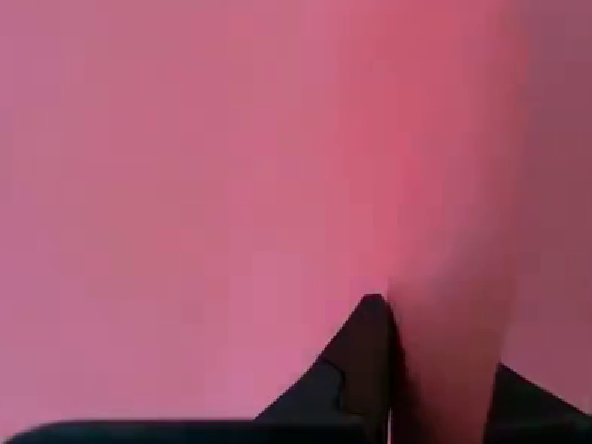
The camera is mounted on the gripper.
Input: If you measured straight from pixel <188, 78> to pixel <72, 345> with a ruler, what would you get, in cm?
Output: Roughly 10.7 cm in a straight line.
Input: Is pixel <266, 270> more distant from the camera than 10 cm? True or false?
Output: True
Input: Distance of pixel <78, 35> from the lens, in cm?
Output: The camera is 19.3 cm from pixel <78, 35>.
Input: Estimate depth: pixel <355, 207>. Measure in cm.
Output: The camera is 17.8 cm from pixel <355, 207>.
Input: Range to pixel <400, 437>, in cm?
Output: I'd say 8.1 cm.
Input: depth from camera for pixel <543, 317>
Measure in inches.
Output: Approximately 6.7 in.
